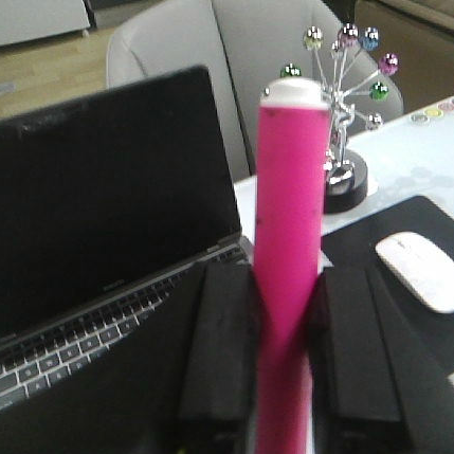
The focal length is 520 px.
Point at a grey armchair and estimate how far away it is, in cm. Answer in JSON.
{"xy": [242, 31], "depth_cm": 82.8}
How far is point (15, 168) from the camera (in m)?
0.46
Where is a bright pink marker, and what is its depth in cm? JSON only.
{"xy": [294, 124], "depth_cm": 9.9}
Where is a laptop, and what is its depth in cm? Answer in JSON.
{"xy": [85, 201], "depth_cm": 50.0}
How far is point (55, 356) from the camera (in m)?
0.50
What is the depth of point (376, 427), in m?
0.07
